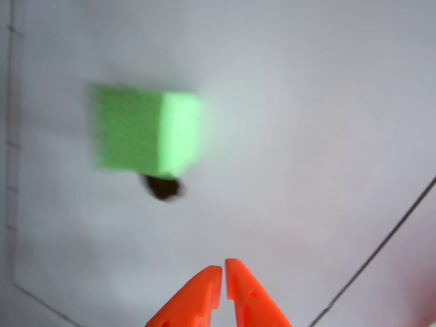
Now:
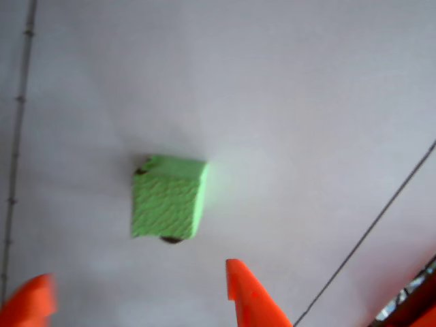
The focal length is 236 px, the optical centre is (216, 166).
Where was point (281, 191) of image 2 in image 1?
[282, 139]
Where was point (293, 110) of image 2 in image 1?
[297, 27]
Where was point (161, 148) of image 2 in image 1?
[146, 87]
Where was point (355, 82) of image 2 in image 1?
out of view
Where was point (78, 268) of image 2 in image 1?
[75, 220]
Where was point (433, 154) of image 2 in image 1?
out of view
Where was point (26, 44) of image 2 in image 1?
out of view
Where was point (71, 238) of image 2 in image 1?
[68, 188]
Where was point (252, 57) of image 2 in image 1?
out of view
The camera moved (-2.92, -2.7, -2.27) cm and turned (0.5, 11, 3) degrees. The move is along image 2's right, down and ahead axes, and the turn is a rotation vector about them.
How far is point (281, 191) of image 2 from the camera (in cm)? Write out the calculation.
Same point in image 1: (282, 139)
Lens distortion: small
With the camera's turn undone = (282, 139) rotated by (-0.5, -11, -3) degrees = (234, 140)
Parallax in y = 140 - 191 = -51 px
Pixels from centre = 140 - 166 = -26 px
Depth = (focal length * move down - pixels from centre * move ahead) / parallax = (236 * (-2.7) - (-26) * (-2.27)) / (-51) = (-637.2 - 59.02) / (-51) = -696.22 / (-51) = 13.7 cm
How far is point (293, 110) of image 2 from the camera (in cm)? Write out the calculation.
Same point in image 1: (297, 27)
Lens distortion: small
With the camera's turn undone = (297, 27) rotated by (-0.5, -11, -3) degrees = (242, 33)
Parallax in y = 33 - 110 = -77 px
Pixels from centre = 33 - 166 = -133 px
Depth = (focal length * move down - pixels from centre * move ahead) / parallax = (236 * (-2.7) - (-133) * (-2.27)) / (-77) = (-637.2 - 301.91) / (-77) = -939.11 / (-77) = 12.2 cm
